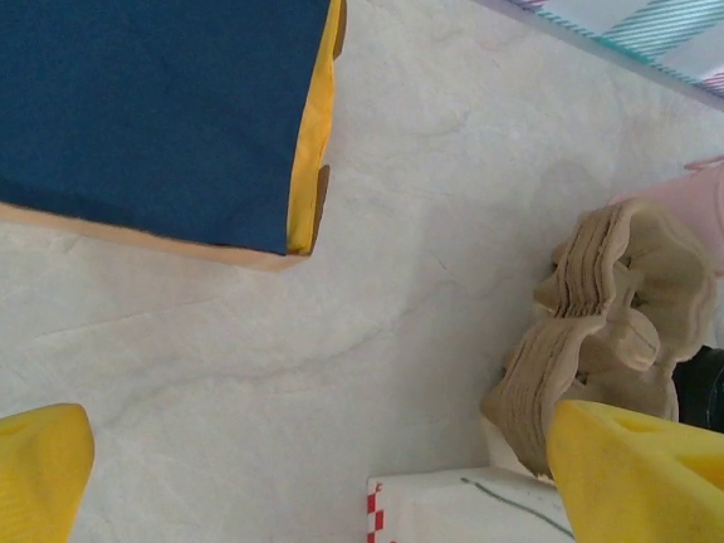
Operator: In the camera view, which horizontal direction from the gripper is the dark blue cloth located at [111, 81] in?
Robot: left
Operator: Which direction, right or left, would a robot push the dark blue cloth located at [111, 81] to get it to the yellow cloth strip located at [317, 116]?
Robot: right
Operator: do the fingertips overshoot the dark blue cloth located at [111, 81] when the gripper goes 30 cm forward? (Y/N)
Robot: Y
